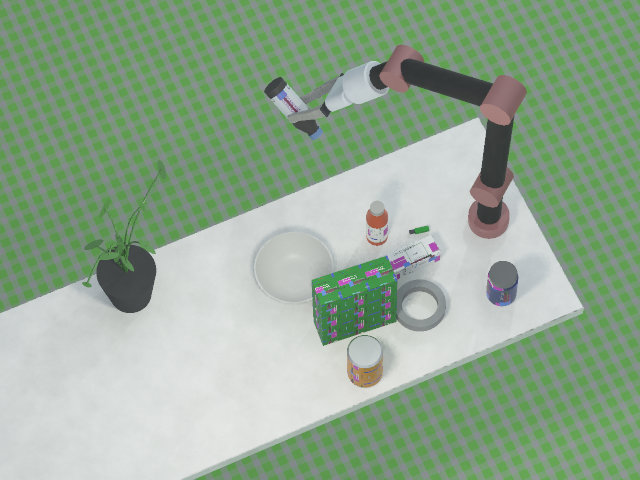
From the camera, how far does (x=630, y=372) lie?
620.2 centimetres

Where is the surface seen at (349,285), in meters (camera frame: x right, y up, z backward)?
(0.060, -0.092, -5.238)

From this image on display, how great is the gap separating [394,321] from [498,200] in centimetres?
33.8

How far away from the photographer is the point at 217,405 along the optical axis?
5349 millimetres

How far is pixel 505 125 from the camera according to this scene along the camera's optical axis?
5090 mm

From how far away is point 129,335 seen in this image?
542.3 centimetres

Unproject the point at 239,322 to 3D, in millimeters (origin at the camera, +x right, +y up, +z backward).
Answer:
(-169, -173, -5431)

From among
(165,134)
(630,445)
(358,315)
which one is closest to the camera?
(358,315)

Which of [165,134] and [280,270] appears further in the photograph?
[165,134]

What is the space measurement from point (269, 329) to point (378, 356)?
27.6cm

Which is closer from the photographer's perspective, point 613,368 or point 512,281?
point 512,281

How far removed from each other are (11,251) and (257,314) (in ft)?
3.721

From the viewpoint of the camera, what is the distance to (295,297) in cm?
544.5

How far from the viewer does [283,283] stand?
546.5 cm

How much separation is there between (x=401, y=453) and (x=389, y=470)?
5.1 cm

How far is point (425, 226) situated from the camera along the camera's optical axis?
18.083ft

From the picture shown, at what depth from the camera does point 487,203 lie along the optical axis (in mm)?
5372
